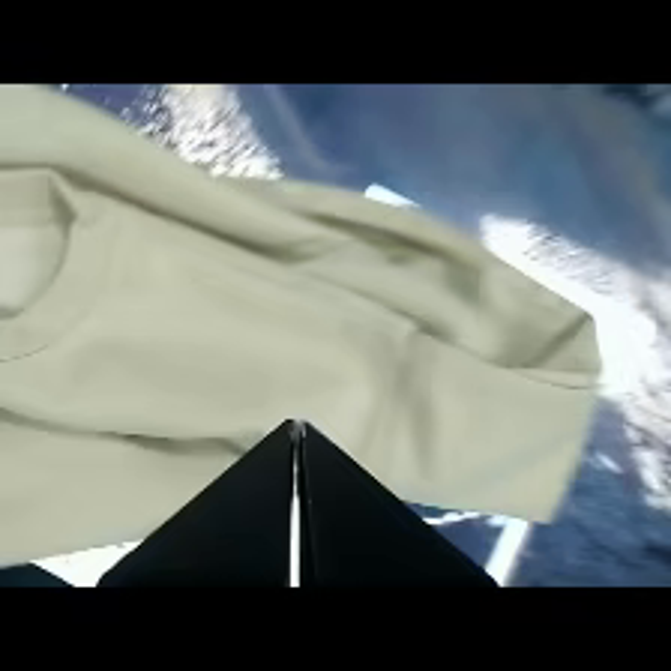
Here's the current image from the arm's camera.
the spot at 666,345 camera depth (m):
0.389
